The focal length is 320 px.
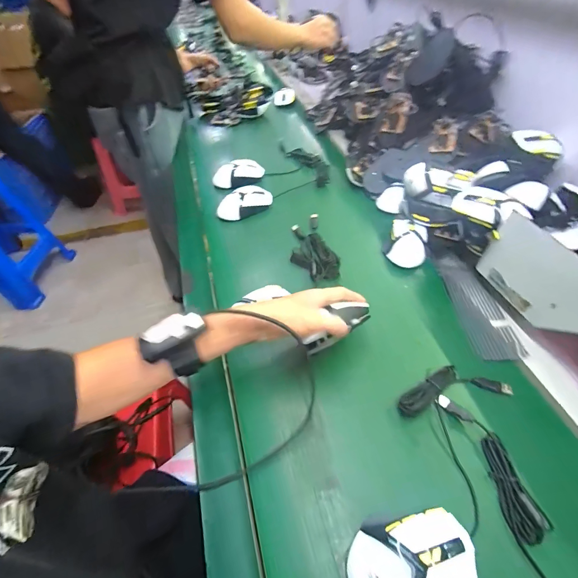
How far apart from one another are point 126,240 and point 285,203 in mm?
1596

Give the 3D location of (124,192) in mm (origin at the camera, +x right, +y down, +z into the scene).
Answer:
(-1065, -627, 2063)

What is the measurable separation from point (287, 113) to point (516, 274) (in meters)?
0.915

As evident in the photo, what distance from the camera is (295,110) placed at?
1.108 meters

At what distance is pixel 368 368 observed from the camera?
0.558 meters

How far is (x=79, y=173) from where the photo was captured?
234.0 centimetres

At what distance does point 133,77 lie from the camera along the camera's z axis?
0.796m

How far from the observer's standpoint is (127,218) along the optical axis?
2.195 meters

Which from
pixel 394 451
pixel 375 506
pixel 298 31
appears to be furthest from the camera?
pixel 298 31

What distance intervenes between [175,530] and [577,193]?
83.7cm

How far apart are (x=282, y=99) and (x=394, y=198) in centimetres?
67.6

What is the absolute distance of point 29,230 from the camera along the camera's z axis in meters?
2.089

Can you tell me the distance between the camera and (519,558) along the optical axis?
323 millimetres

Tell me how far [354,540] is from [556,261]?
42.7 cm

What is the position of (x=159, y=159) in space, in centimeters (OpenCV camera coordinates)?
(-35.8, -35.8, 88.3)

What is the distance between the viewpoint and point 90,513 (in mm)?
422

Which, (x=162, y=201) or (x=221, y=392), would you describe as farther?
(x=162, y=201)

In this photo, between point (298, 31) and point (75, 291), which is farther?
point (75, 291)

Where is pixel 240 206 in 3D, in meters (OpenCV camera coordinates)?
(-0.106, -0.179, 0.694)

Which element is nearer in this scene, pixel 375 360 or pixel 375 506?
pixel 375 506

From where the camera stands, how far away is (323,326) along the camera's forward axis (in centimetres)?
39.0

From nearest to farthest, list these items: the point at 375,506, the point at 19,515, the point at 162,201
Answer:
the point at 19,515 < the point at 375,506 < the point at 162,201

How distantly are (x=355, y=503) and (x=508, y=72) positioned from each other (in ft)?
2.983
